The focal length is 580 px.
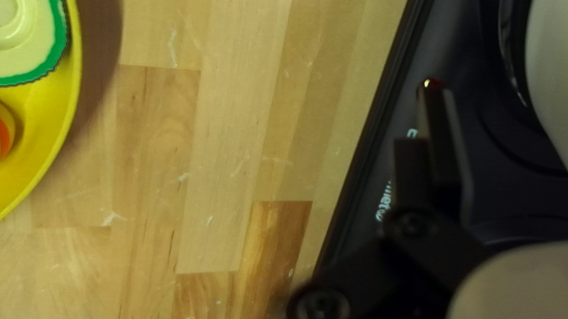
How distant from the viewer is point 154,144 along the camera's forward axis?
0.971 feet

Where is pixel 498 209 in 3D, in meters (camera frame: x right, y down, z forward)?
(0.106, 0.025, 0.279)

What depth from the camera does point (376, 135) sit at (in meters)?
0.253

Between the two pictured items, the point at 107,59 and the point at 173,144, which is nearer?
the point at 107,59

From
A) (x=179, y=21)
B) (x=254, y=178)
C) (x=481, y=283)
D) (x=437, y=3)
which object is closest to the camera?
(x=481, y=283)

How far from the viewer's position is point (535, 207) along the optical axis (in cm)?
28.4

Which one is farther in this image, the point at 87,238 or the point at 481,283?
the point at 87,238

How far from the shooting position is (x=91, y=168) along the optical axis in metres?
0.298

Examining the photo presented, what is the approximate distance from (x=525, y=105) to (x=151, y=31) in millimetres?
163

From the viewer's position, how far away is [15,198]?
270 millimetres

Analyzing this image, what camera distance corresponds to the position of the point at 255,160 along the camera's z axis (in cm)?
31.3

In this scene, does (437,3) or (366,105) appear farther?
(366,105)

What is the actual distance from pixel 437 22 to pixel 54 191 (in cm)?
20.0

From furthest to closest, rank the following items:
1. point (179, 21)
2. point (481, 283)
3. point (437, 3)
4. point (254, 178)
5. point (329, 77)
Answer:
point (254, 178) > point (329, 77) > point (179, 21) > point (437, 3) > point (481, 283)

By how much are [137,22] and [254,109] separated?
0.069m

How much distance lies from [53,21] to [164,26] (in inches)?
1.89

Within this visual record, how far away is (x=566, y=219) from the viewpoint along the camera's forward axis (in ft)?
0.964

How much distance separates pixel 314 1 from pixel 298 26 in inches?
0.55

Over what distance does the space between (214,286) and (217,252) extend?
0.096ft

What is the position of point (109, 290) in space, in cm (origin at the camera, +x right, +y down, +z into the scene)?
(-9.5, 7.3, 35.1)

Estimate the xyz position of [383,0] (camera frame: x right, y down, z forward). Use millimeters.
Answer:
(47, -75, 268)

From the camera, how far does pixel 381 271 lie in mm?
100

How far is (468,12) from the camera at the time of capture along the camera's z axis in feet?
0.704
